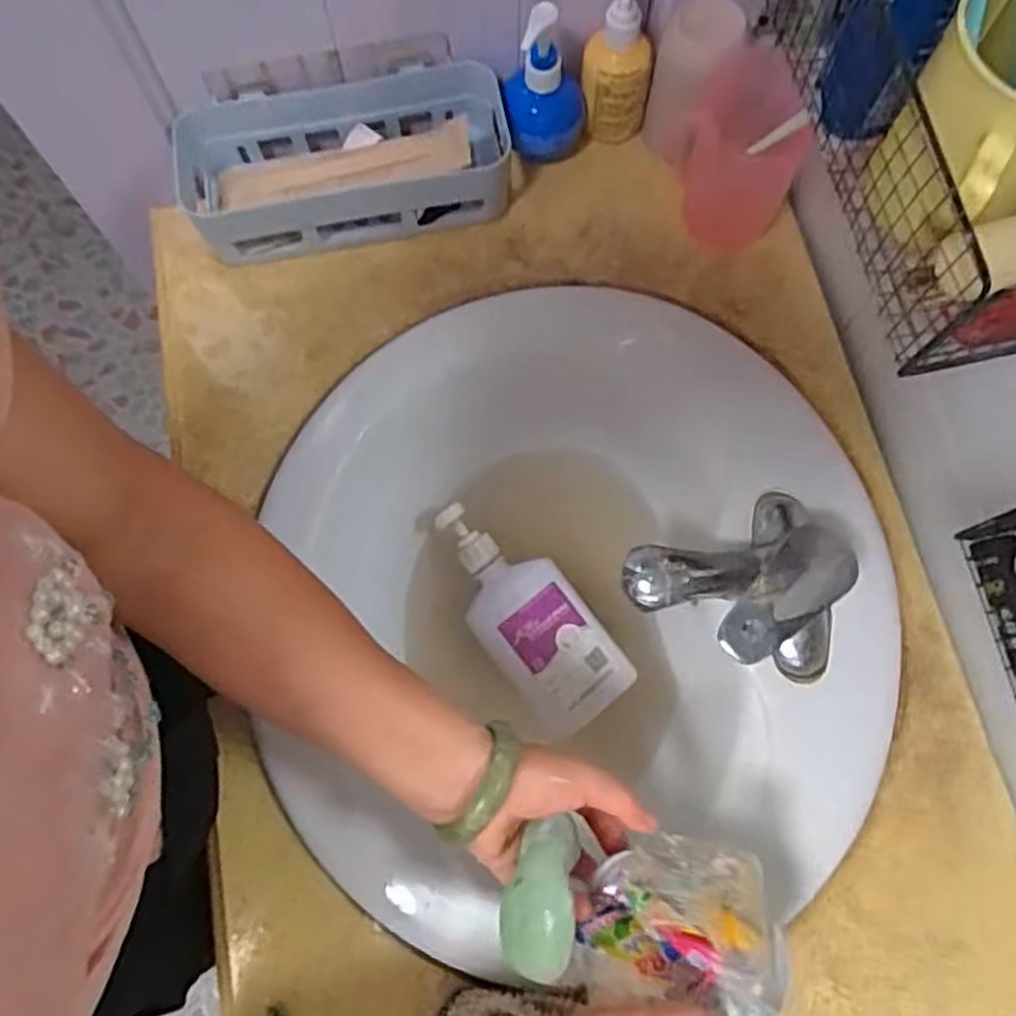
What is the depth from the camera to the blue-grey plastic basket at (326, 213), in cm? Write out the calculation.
Edges: (175, 194), (510, 134)
Physical size across the line of sight ≈ 26.5 cm
Size in pixels = √((510 − 175)² + (194 − 134)²) = 340 px
Focal length ≈ 790 px
Depth = focal length × physical size / size in pixels = 790 × 26.5 / 340 = 61.6 cm
